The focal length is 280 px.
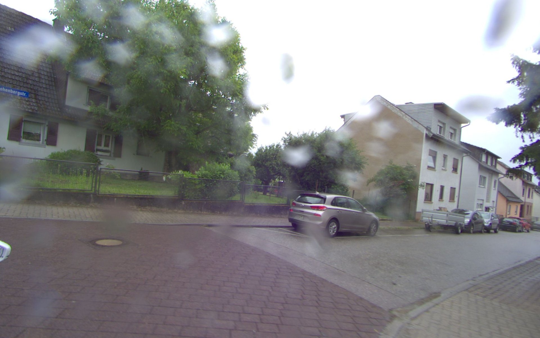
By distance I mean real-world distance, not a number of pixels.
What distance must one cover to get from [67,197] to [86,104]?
12020mm

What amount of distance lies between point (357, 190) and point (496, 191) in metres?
25.7

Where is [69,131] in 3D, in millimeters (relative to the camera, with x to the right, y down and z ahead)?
(-11817, -2543, 16295)

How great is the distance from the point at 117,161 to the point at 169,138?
4340 millimetres

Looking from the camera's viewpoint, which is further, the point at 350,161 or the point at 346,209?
the point at 350,161

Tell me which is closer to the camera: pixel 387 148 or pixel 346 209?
pixel 346 209

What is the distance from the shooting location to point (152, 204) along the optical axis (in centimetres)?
934

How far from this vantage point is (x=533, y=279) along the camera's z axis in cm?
686

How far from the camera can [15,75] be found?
1511 centimetres

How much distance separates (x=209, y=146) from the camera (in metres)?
18.8

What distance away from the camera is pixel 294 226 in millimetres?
10548

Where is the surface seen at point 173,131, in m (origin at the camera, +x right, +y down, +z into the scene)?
(-5.14, -2.25, 14.59)

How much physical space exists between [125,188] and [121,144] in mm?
7785

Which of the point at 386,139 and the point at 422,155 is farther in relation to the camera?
the point at 386,139

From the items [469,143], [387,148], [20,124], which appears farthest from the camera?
[469,143]

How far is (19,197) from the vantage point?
7221 millimetres

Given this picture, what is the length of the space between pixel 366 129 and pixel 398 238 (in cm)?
1691

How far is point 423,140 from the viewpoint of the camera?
2239 centimetres

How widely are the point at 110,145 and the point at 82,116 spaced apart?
2298 millimetres

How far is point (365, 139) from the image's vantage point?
86.9 ft

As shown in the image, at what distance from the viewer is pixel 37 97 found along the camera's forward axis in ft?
50.6

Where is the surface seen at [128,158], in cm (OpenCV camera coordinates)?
(-989, -121, 1925)

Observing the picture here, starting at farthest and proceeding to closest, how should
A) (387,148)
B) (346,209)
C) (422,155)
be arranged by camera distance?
1. (387,148)
2. (422,155)
3. (346,209)
